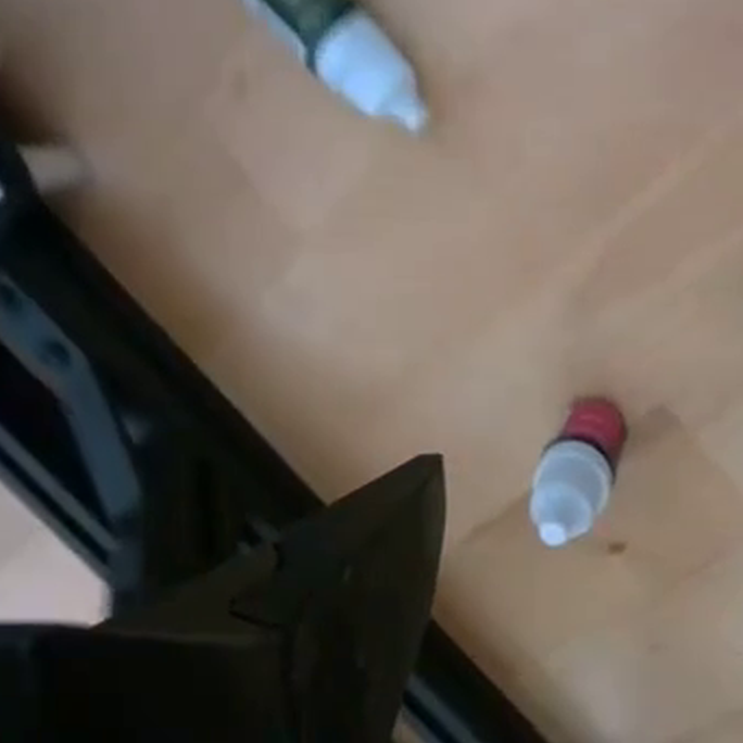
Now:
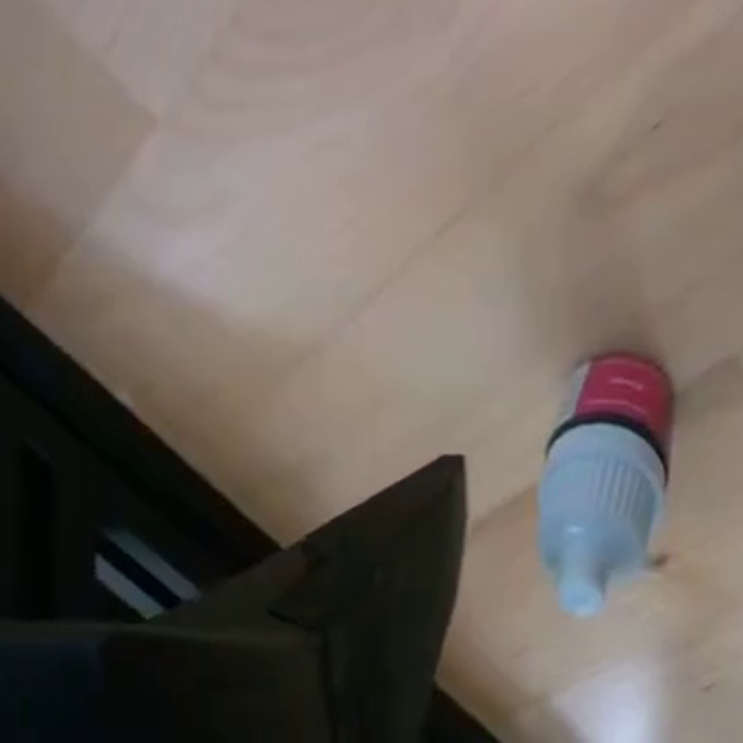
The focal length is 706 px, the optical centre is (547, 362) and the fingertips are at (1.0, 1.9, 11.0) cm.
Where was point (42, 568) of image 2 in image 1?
[210, 534]
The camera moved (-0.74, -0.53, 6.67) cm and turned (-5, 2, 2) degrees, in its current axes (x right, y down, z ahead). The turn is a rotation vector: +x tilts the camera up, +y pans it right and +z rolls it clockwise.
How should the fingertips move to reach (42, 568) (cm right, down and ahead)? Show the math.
Same point in image 1: (210, 534)
Lens distortion: small
Without the rotation = (210, 534) rotated by (5, -2, -2) degrees = (191, 484)
Shift in x = 191 - 42 = 149 px
Pixels from centre = 191 - 547 = -356 px
Depth = (focal length * move right - pixels from centre * move ahead) / shift = (706 * (-0.74) - (-356) * 6.67) / 149 = (-522.44 - (-2374.52)) / 149 = 1852.08 / 149 = 12.4 cm
Right of the camera ~ -9.0 cm
Down from the camera ~ 3.7 cm
Offset = (right, down, depth) - fingertips = (-9.0, 3.7, 12.4) - (1.0, 1.9, 11.0) = (-10.0, 1.8, 1.4) cm
Between the fingers? no
